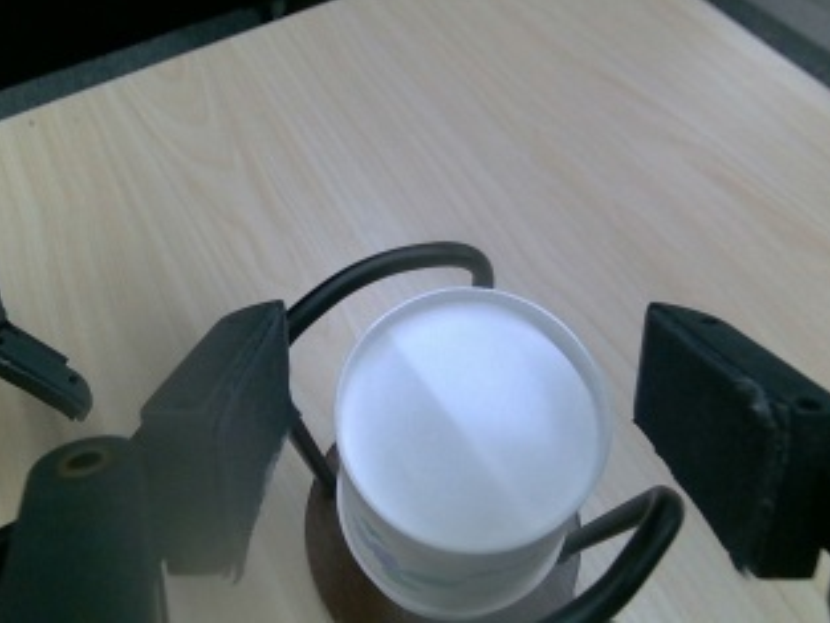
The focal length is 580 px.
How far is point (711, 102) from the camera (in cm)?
34.6
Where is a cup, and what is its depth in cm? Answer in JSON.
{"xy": [473, 430], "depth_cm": 11.6}
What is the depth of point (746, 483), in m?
0.072
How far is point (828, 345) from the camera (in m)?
0.267
